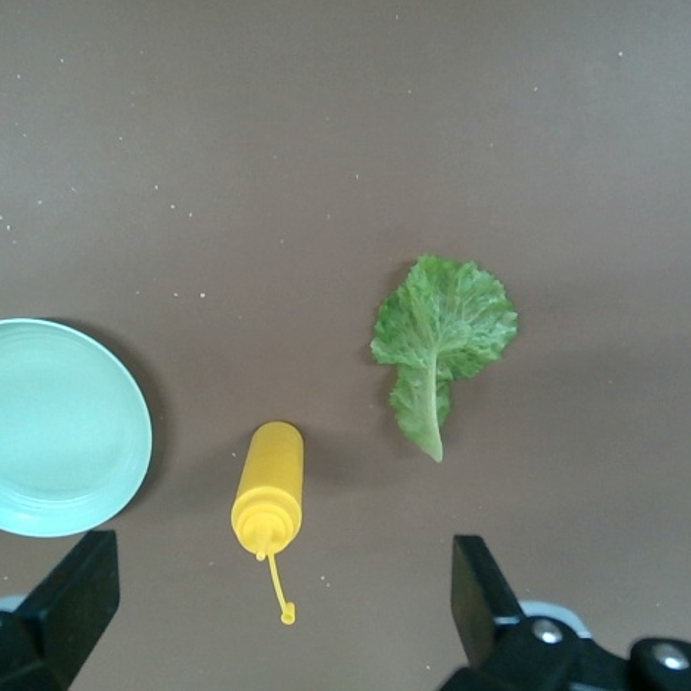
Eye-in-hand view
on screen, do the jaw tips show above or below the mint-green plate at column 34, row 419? Below.
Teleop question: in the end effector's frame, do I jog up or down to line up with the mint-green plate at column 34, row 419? down
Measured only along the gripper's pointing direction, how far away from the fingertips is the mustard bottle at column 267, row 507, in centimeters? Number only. 19.8
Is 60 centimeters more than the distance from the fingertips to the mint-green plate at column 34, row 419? Yes.
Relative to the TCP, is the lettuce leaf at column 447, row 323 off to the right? Yes.
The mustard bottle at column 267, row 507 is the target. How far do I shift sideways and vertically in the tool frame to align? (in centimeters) left: 2.7, down: 7.2
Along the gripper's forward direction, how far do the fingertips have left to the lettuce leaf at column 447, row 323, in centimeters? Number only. 32.2
